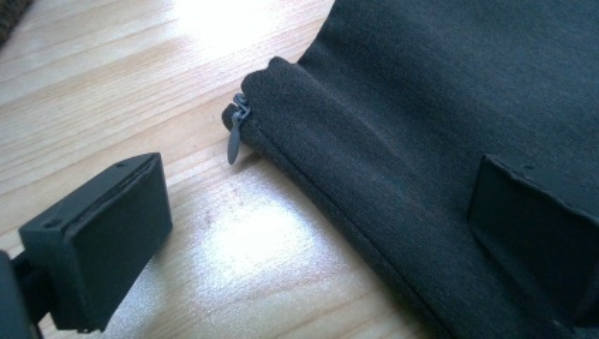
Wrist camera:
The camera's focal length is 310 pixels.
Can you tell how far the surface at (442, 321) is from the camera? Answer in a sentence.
Seen from the camera, the surface at (442, 321) lies at a depth of 0.075 metres.
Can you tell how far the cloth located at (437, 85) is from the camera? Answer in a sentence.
Seen from the camera, the cloth located at (437, 85) lies at a depth of 0.097 metres.
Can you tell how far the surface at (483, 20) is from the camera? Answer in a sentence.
Seen from the camera, the surface at (483, 20) lies at a depth of 0.110 metres.
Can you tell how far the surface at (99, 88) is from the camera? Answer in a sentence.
Seen from the camera, the surface at (99, 88) lies at a depth of 0.115 metres.
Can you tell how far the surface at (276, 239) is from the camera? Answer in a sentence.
Seen from the camera, the surface at (276, 239) lies at a depth of 0.095 metres.
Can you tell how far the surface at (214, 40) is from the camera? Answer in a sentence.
Seen from the camera, the surface at (214, 40) lies at a depth of 0.127 metres.
